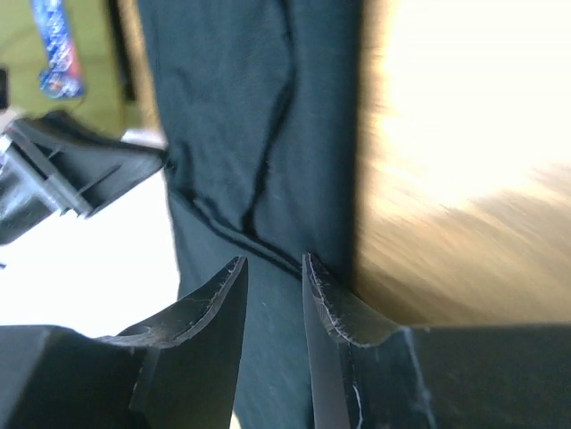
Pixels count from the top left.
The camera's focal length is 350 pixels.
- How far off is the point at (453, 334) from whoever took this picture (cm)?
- It's roughly 3.3 centimetres from the lens.
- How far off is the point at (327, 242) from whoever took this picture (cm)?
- It's roughly 13.6 centimetres from the lens.
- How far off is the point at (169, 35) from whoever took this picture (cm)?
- It's roughly 26.5 centimetres from the lens.
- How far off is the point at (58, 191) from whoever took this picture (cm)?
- It's roughly 30.5 centimetres from the lens.
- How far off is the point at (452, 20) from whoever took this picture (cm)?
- It's roughly 7.6 centimetres from the lens.
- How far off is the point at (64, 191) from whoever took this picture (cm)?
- It's roughly 30.5 centimetres from the lens.
